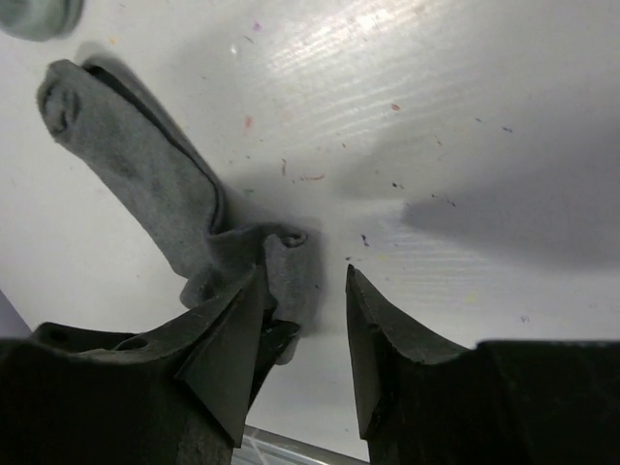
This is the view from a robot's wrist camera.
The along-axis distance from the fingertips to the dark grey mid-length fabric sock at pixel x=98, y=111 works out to 109 mm.
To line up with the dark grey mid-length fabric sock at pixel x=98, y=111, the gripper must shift left.
